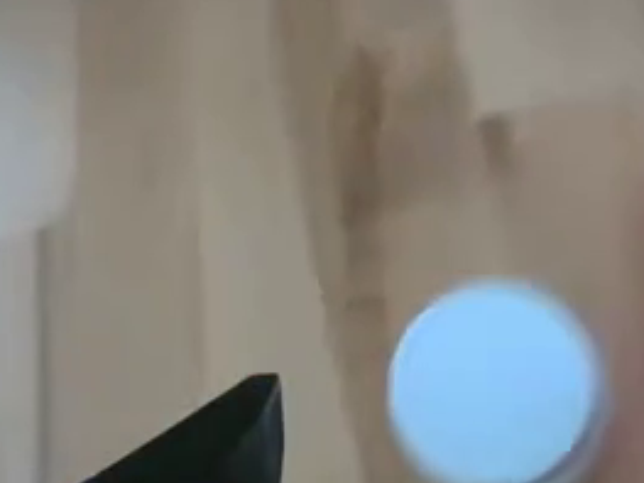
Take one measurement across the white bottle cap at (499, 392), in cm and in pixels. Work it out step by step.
Physical span ≈ 3.6 cm
Edges: (388, 392), (603, 392)
Span in pixels = 603 - 388 = 215 px
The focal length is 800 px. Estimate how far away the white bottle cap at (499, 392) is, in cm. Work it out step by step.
Depth = focal length × physical span / span in pixels = 800 × 3.6 / 215 = 13.4 cm
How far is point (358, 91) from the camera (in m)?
0.242
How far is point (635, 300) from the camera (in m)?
0.203
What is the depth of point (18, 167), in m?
0.268
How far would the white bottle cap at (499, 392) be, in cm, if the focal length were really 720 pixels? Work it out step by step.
Depth = focal length × physical span / span in pixels = 720 × 3.6 / 215 = 12.1 cm
